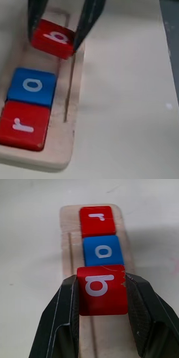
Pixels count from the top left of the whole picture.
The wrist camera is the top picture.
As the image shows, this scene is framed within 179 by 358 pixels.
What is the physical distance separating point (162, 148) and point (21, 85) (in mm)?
117

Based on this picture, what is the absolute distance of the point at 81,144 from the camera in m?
0.221

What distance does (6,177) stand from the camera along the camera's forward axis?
0.632ft

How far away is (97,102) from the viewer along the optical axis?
0.817 ft

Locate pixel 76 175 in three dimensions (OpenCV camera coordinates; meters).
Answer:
(-0.008, 0.057, 0.205)

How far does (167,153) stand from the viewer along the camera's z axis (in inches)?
9.25

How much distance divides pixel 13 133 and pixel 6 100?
0.099 ft

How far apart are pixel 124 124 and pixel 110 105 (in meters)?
0.020

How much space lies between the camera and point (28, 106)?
0.220 meters

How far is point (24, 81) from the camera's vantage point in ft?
0.764

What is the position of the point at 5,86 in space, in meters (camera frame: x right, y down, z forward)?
(-0.065, -0.002, 0.233)

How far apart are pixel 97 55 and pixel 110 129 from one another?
0.080m

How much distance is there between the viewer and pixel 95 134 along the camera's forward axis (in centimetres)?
22.9

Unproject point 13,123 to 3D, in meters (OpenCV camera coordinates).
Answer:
(-0.052, 0.023, 0.208)

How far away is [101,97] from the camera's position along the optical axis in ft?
0.833

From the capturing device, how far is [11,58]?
0.253 metres

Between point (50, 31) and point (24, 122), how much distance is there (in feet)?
0.226

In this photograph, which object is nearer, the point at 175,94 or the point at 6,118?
the point at 6,118

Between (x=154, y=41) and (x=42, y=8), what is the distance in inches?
5.48
